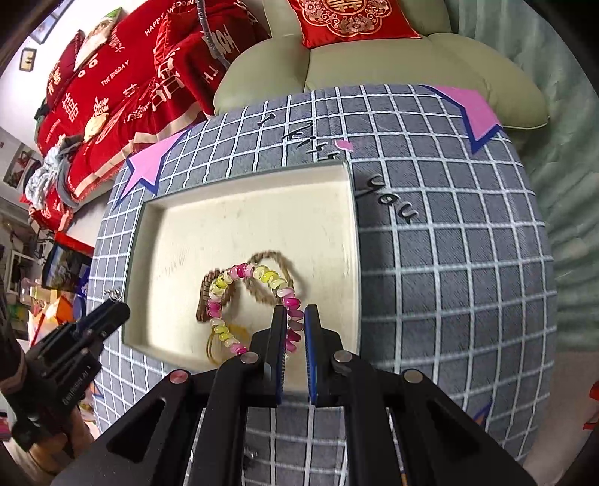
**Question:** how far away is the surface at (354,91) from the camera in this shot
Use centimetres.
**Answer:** 27.8 cm

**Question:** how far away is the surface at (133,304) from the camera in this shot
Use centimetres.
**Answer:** 26.4 cm

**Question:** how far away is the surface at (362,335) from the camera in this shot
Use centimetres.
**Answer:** 19.7 cm

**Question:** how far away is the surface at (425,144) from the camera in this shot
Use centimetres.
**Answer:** 22.7 cm

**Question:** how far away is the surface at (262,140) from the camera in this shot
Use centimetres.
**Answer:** 29.3 cm

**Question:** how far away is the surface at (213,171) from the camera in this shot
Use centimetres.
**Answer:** 30.3 cm

